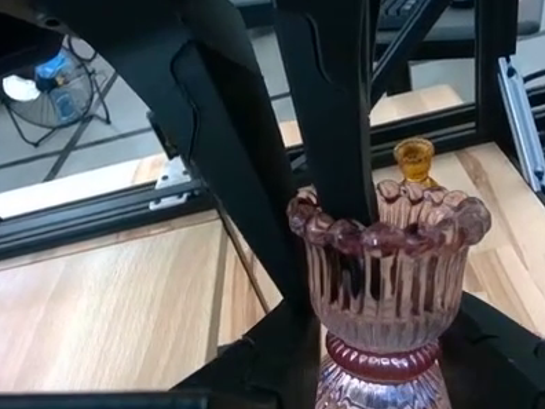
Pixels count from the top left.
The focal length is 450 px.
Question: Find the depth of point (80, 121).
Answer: Depth: 325.8 cm.

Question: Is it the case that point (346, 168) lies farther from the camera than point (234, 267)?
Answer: Nope

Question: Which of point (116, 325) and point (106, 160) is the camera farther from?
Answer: I'd go with point (106, 160).

